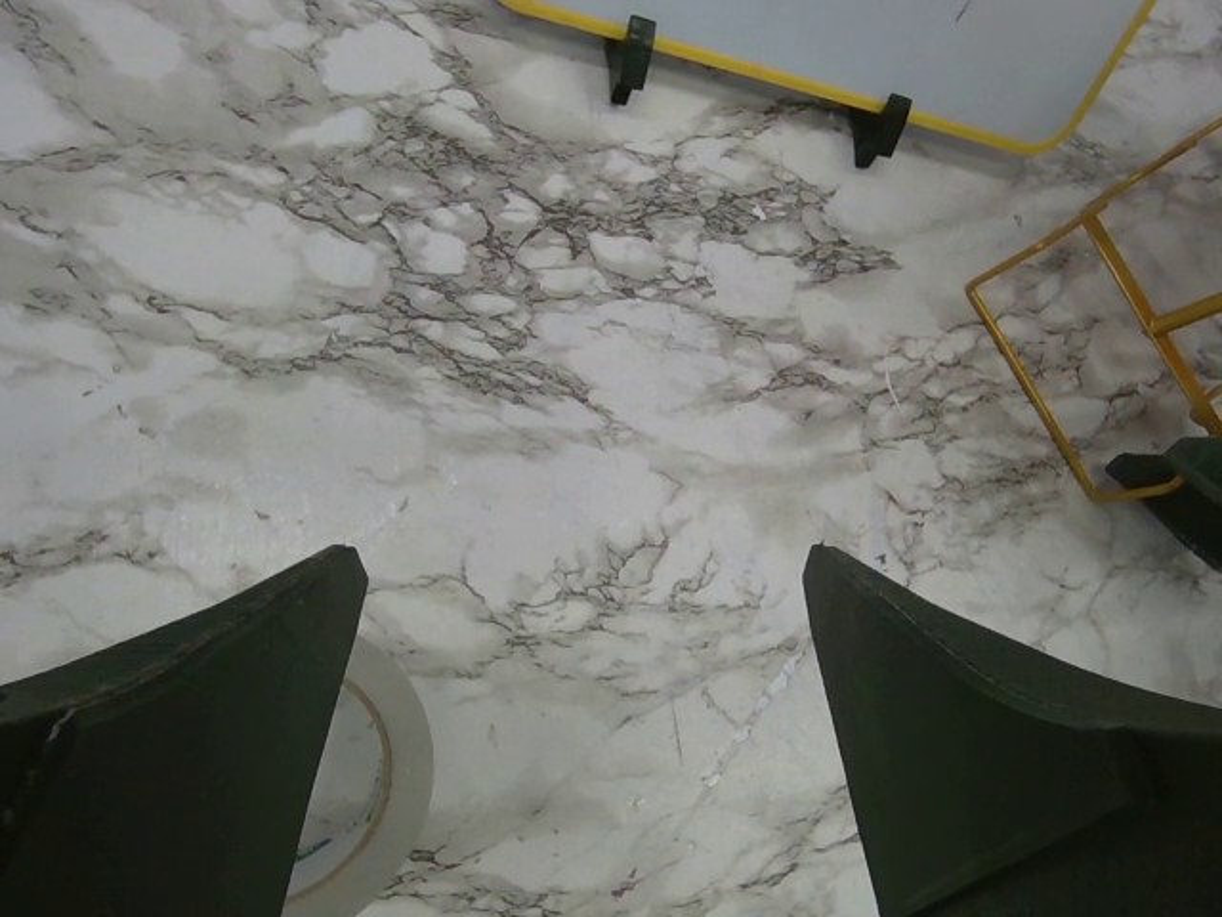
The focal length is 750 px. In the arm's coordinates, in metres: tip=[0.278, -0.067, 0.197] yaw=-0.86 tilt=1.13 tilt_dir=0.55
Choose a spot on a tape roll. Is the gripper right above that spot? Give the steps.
Tape roll: at (346, 868)
Going straight down, the gripper lands at: (463, 605)
Offset right in the picture: about -0.039 m
Offset up in the picture: about -0.090 m
Picture right, in the arm's axes = (cos(yaw), sin(yaw)) = (cos(-0.86), sin(-0.86)) = (0.652, -0.758)
Picture up, in the arm's axes = (-sin(yaw), cos(yaw)) = (0.758, 0.652)
Move = offset right * picture right + offset up * picture up = -0.039 * (0.652, -0.758) + (-0.090) * (0.758, 0.652) = (-0.094, -0.029) m
New position = tip + move = (0.278, -0.067) + (-0.094, -0.029) = (0.184, -0.096) m
Distance to move = sqrt((-0.094)^2 + (-0.029)^2) = 0.098 m
Lined up (within 0.02 m)? 0.098 >= 0.02, so no
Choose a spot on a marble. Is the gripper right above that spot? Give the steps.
Marble: at (354, 277)
Going straight down, the gripper lands at: (463, 605)
Offset right in the picture: about -0.055 m
Offset up in the picture: about 0.141 m
Picture right, in the arm's axes = (cos(yaw), sin(yaw)) = (cos(-0.86), sin(-0.86)) = (0.652, -0.758)
Picture up, in the arm's axes = (-sin(yaw), cos(yaw)) = (0.758, 0.652)
Move = offset right * picture right + offset up * picture up = -0.055 * (0.652, -0.758) + 0.141 * (0.758, 0.652) = (0.071, 0.134) m
New position = tip + move = (0.278, -0.067) + (0.071, 0.134) = (0.349, 0.067) m
Distance to move = sqrt(0.071^2 + 0.134^2) = 0.152 m
Lined up (within 0.02 m)? 0.152 >= 0.02, so no
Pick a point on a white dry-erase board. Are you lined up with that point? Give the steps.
White dry-erase board: at (1003, 75)
Going straight down, the gripper lands at: (463, 605)
Offset right in the picture: about 0.271 m
Offset up in the picture: about 0.288 m
Picture right, in the arm's axes = (cos(yaw), sin(yaw)) = (cos(-0.86), sin(-0.86)) = (0.652, -0.758)
Picture up, in the arm's axes = (-sin(yaw), cos(yaw)) = (0.758, 0.652)
Move = offset right * picture right + offset up * picture up = 0.271 * (0.652, -0.758) + 0.288 * (0.758, 0.652) = (0.395, -0.018) m
New position = tip + move = (0.278, -0.067) + (0.395, -0.018) = (0.673, -0.085) m
Distance to move = sqrt(0.395^2 + (-0.018)^2) = 0.395 m
Lined up (within 0.02 m)? 0.395 >= 0.02, so no
